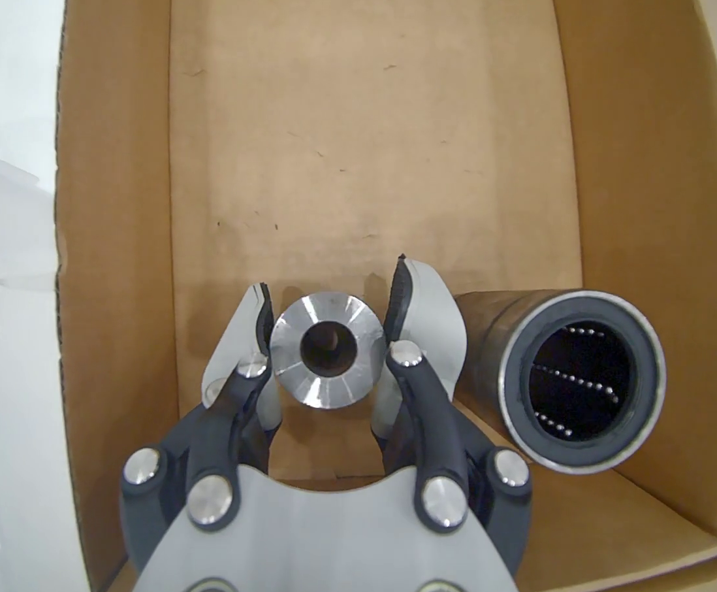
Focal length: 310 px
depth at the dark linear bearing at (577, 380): 4.1 in
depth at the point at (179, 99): 5.5 in
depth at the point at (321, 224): 5.8 in
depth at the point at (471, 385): 3.9 in
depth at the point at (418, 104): 5.9 in
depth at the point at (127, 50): 4.2 in
